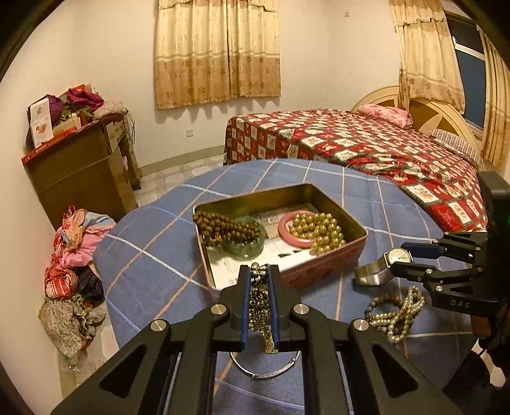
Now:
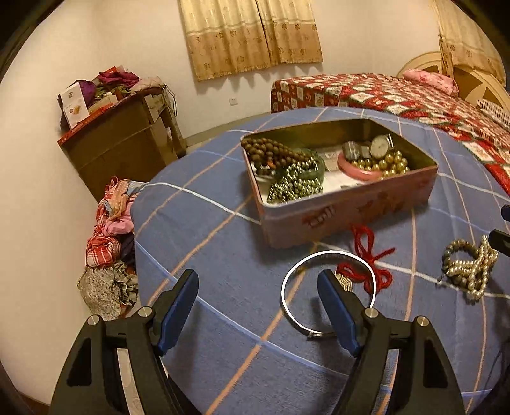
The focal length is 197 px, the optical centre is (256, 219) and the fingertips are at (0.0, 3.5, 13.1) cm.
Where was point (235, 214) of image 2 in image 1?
[189, 281]
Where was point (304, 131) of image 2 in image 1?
[249, 198]
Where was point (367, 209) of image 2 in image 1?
[297, 281]
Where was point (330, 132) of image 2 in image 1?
[273, 196]
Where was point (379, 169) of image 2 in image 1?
[314, 237]
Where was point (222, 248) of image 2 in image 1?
[181, 312]
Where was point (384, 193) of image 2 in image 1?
[313, 268]
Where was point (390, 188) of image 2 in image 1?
[318, 264]
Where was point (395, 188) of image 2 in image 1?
[323, 262]
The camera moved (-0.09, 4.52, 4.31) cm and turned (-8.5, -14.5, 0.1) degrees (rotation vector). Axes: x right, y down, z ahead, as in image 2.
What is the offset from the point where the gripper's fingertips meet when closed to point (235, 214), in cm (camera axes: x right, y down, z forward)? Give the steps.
Same point in image 1: (189, 281)
Lens distortion: too large to triangulate
Depth by eye ≈ 19.9 cm
Right of the camera = (x - centre x) × depth / focal length = (235 - 256) × 19.9 / 197 = -2.1 cm
Down from the camera = (y - centre y) × depth / focal length = (214 - 219) × 19.9 / 197 = -0.5 cm
Offset = (right, down, depth) - fingertips = (-2.1, -0.5, 19.9) - (0.0, 3.5, 13.1) = (-2.1, -4.0, 6.8) cm
Between the fingers? no
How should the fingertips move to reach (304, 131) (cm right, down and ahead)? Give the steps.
Same point in image 1: (249, 198)
Lens distortion: too large to triangulate
Depth by eye ≈ 24.4 cm
Right of the camera ≈ 6.6 cm
Down from the camera ≈ -12.1 cm
Offset = (right, down, depth) - fingertips = (6.6, -12.1, 24.4) - (0.0, 3.5, 13.1) = (6.6, -15.6, 11.3) cm
Between the fingers? no
